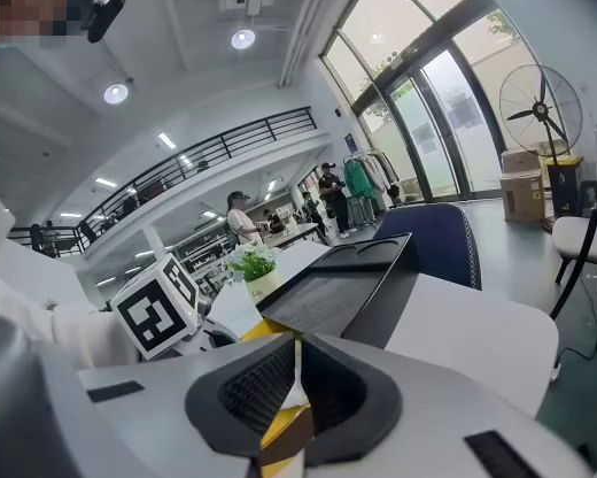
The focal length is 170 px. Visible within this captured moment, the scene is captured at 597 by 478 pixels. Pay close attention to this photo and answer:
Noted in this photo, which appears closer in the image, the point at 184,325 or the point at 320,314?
the point at 184,325

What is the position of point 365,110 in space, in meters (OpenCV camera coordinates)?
(1.487, -2.894, 3.275)

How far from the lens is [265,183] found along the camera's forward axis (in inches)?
228.50

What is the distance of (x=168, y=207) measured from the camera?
3.541 meters

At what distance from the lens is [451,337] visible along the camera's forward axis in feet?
0.461

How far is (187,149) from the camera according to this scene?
12.329 feet

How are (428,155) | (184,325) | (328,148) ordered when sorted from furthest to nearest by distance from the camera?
1. (328,148)
2. (428,155)
3. (184,325)

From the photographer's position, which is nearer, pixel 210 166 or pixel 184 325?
pixel 184 325

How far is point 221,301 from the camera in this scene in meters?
0.685

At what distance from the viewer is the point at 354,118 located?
3.502m

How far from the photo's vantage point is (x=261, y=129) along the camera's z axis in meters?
4.254

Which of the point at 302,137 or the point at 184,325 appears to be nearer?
the point at 184,325

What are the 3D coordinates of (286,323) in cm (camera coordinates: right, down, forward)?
(-1.7, 11.5, 22.1)

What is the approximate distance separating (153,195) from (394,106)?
585.3cm

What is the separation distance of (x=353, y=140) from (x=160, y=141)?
5146mm

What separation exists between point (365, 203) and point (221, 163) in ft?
11.298

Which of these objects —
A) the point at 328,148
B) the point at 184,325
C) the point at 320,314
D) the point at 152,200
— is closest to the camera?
the point at 184,325

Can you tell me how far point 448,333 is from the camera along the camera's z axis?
14.8cm

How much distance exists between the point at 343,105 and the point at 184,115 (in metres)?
4.242

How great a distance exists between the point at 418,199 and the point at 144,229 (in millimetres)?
6358

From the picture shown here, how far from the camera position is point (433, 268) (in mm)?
363

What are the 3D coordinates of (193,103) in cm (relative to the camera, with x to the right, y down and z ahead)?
(-294.5, -383.4, 377.5)

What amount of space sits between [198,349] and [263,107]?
5756 millimetres
